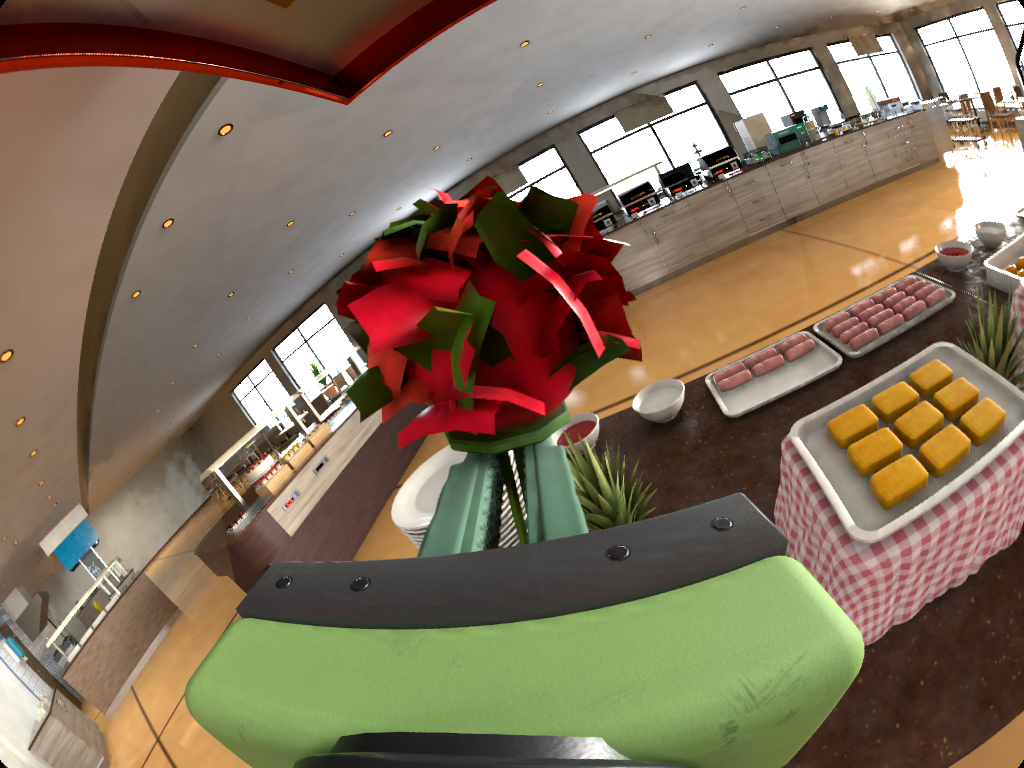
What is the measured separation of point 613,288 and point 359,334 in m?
0.09

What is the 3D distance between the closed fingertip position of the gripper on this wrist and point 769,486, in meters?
0.49

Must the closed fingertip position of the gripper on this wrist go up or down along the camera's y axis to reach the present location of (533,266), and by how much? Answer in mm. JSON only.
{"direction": "up", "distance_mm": 63}

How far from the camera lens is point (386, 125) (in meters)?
2.93

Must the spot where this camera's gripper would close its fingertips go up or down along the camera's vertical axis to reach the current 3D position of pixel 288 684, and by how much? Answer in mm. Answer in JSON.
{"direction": "down", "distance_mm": 16}

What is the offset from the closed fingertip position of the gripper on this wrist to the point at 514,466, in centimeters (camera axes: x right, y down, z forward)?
(0.3, 9.5, 39.1)

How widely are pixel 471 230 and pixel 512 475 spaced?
10.6cm

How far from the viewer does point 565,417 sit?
0.15m

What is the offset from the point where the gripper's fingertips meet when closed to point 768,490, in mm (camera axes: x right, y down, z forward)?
(379, 127, 281)

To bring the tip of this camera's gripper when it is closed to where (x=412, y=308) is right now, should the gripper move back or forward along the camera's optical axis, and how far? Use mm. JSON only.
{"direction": "back", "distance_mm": 75}

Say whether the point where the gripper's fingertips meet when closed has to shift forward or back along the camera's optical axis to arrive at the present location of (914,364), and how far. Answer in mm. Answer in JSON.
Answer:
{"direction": "forward", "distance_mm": 85}

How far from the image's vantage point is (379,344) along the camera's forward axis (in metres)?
0.10

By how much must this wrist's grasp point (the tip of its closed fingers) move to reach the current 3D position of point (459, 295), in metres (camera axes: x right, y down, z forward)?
(-0.017, -0.058, -0.066)

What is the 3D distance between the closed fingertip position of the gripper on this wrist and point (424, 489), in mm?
494

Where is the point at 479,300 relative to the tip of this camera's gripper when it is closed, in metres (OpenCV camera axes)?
(-0.009, -0.052, -0.086)

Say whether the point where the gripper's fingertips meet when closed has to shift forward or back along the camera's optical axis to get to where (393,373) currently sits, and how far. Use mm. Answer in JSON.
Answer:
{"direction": "back", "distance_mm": 58}

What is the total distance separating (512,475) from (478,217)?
11.1cm

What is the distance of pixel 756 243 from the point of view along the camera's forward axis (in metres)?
3.82

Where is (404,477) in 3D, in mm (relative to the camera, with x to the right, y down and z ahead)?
(-1043, 907, 3543)

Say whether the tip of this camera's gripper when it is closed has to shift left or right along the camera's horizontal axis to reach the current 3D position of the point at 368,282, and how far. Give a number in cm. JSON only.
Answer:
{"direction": "left", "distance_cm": 5.0}
